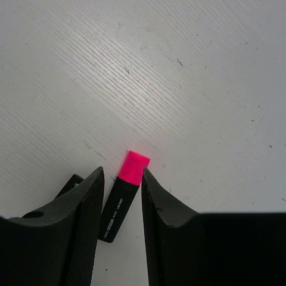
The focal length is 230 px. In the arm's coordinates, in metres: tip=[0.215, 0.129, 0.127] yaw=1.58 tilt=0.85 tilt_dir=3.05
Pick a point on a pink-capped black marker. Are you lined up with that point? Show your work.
Pink-capped black marker: at (125, 193)
Where the gripper would land if it went straight down: (114, 157)
Gap right in the picture ~ 0.012 m
Gap up in the picture ~ -0.039 m
Picture right, in the arm's axes = (cos(yaw), sin(yaw)) = (cos(1.58), sin(1.58)) = (-0.009, 1.000)
Picture up, in the arm's axes = (-sin(yaw), cos(yaw)) = (-1.000, -0.009)
Move = gap right * picture right + gap up * picture up = 0.012 * (-0.009, 1.000) + (-0.039) * (-1.000, -0.009) = (0.039, 0.012) m
Target = tip + move = (0.215, 0.129) + (0.039, 0.012) = (0.254, 0.141) m
Length of the move = sqrt(0.039**2 + 0.012**2) = 0.041 m
Lined up (within 0.02 m)? 0.041 >= 0.02, so no
